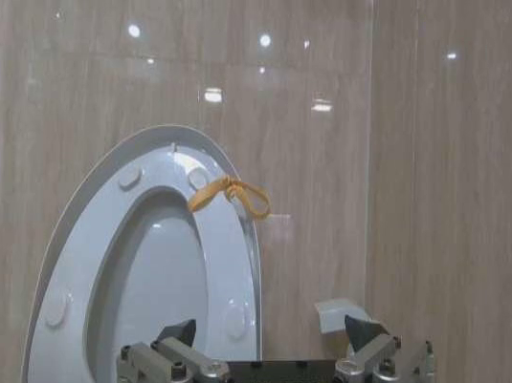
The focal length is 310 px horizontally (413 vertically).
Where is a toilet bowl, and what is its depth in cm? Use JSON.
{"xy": [135, 265], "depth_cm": 57.9}
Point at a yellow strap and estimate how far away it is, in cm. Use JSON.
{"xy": [233, 187], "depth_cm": 55.0}
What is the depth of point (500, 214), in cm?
30.9
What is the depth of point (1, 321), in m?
0.678
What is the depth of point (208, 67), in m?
0.732
